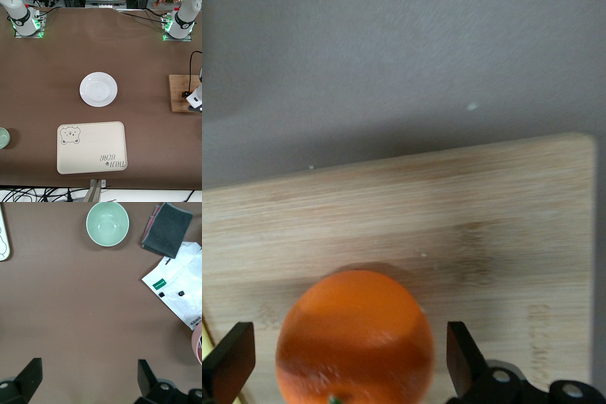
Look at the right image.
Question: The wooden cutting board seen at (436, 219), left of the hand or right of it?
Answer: right

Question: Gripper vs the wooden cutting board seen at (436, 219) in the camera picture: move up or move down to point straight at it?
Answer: up

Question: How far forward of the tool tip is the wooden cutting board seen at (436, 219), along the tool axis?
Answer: approx. 5 mm

